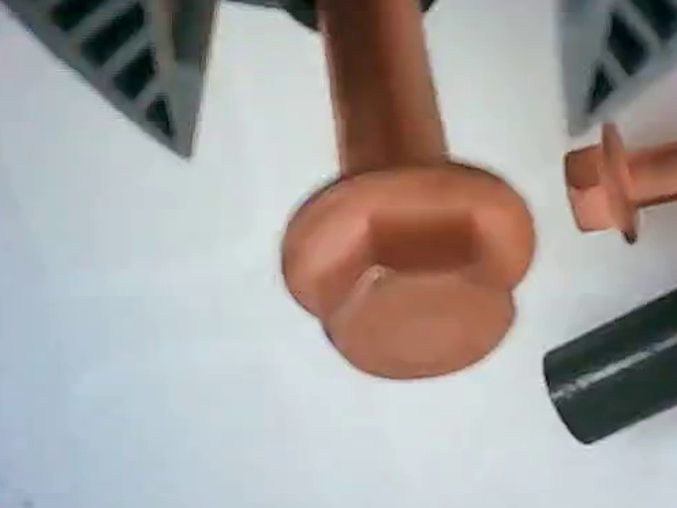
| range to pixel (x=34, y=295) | 229 mm |
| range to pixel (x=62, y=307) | 229 mm |
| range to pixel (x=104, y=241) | 239 mm |
